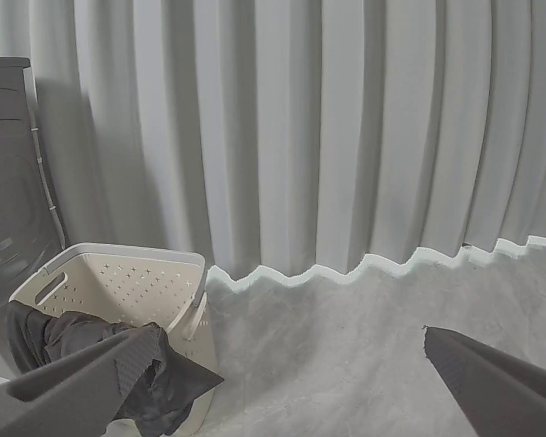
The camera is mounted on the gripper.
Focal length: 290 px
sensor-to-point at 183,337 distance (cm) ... 47
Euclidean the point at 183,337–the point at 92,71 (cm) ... 80
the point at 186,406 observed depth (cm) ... 46
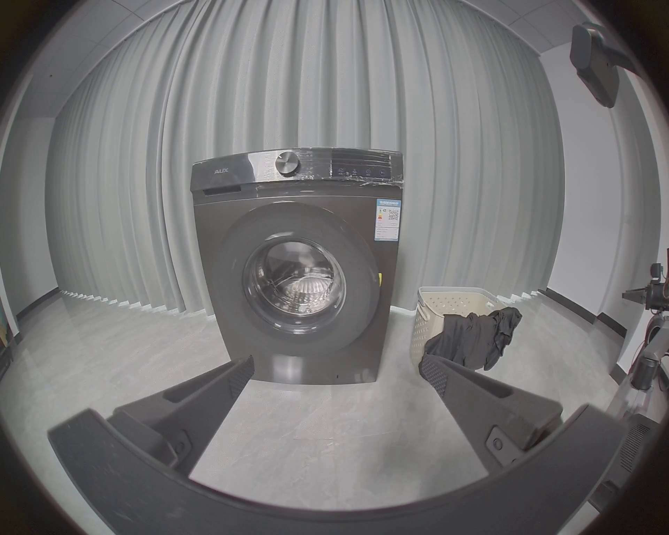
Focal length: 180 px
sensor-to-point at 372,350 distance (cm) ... 60
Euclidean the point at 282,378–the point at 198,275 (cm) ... 86
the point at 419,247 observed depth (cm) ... 105
